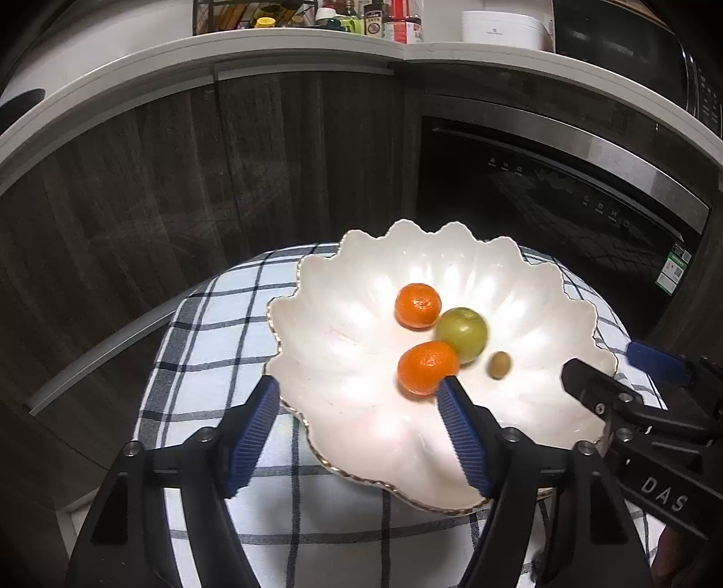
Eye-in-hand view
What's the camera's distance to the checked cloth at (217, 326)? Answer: 27.4 cm
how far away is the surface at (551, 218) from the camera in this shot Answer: 38.8 cm
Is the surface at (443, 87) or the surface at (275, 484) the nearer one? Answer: the surface at (275, 484)
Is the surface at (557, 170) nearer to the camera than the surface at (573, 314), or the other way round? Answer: the surface at (573, 314)
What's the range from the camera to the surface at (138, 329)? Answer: 35.7 cm
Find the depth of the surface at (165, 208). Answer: 30.9 cm
